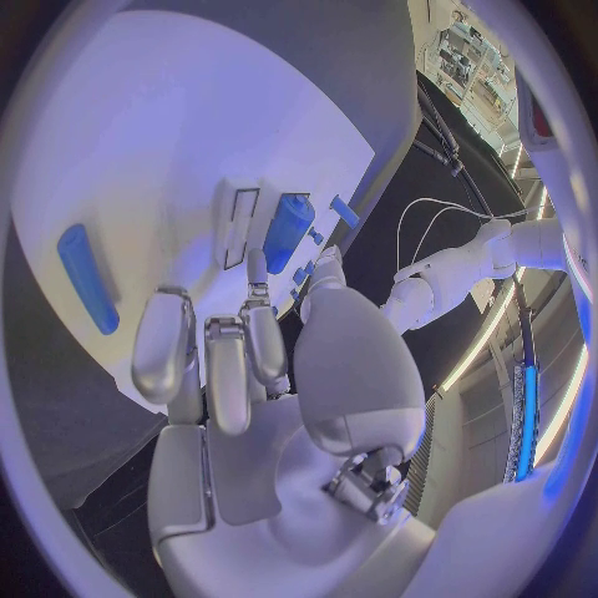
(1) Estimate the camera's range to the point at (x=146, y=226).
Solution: 6.2 cm
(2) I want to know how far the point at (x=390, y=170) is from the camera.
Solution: 40.8 cm
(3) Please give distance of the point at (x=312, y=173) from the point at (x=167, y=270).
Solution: 13.9 cm
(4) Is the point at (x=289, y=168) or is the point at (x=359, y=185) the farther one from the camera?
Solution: the point at (x=359, y=185)
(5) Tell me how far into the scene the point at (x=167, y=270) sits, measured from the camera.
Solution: 8.9 cm
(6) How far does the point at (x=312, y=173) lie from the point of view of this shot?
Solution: 14.4 cm
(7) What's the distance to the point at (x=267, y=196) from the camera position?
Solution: 10.5 cm
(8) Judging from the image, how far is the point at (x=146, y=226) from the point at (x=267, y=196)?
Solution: 7.5 cm
